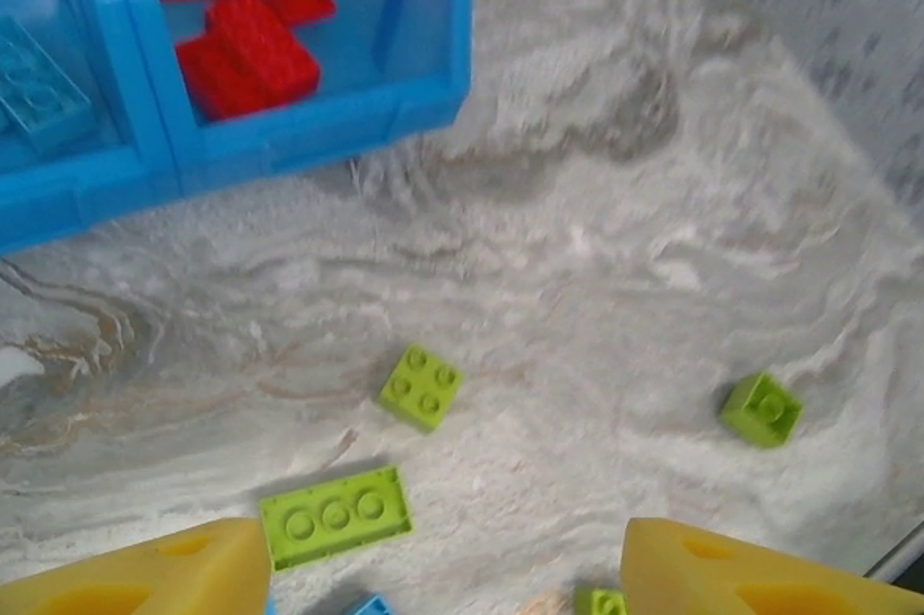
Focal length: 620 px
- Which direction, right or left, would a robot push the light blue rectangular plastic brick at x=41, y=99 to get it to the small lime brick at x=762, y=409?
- Right.
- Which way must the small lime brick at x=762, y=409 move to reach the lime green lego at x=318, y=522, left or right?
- Left.
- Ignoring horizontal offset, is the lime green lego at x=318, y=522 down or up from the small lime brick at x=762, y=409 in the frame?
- Down.
